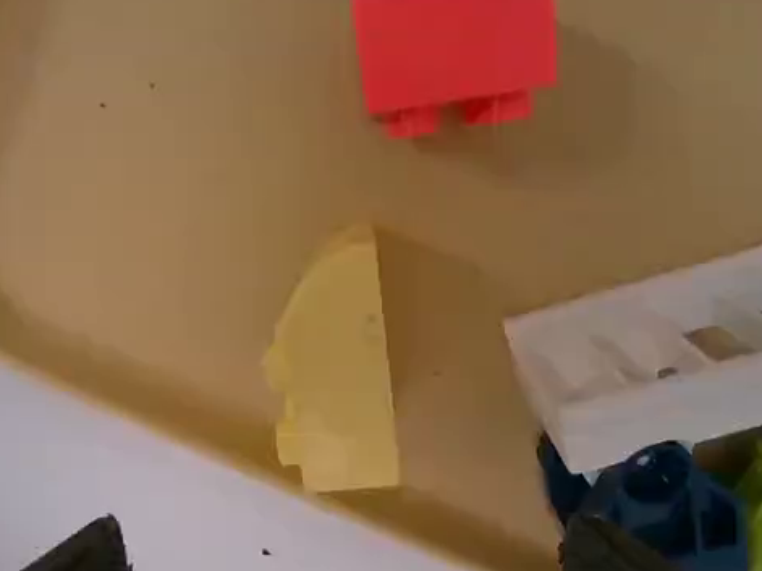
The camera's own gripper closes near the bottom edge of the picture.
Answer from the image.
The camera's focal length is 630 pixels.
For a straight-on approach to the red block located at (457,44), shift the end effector 1 inch right and 3 inches up.
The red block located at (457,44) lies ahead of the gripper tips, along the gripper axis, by 2 inches.
